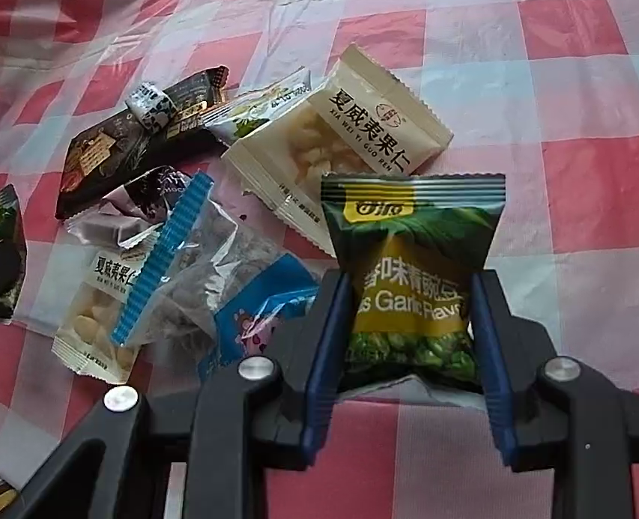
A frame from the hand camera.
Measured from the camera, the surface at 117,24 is 38cm away.
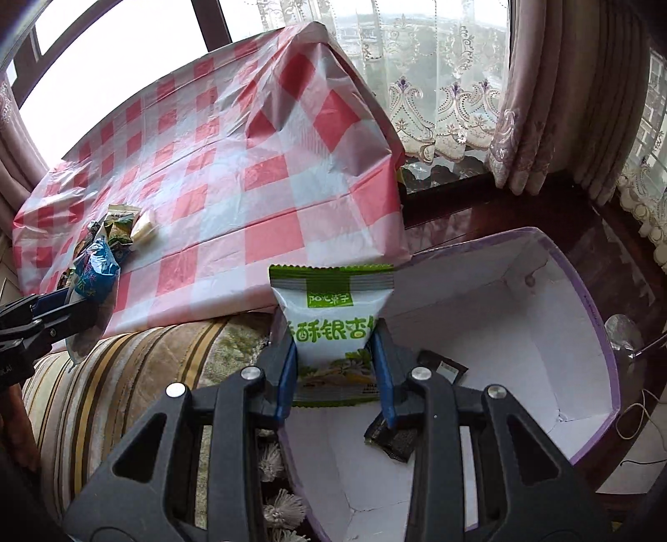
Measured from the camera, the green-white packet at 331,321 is 11cm away.
